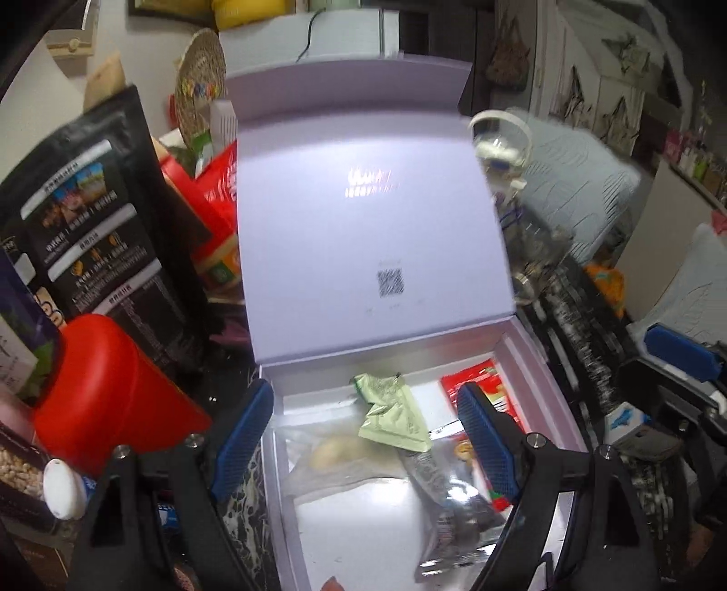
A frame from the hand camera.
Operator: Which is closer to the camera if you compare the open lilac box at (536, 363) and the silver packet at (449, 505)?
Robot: silver packet
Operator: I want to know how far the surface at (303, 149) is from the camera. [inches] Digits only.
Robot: 8.2
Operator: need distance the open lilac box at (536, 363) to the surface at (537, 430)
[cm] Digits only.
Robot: 6.0
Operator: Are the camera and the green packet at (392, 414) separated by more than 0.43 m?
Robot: no
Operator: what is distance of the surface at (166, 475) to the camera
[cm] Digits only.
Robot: 5.3
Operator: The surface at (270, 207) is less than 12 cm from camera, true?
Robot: no
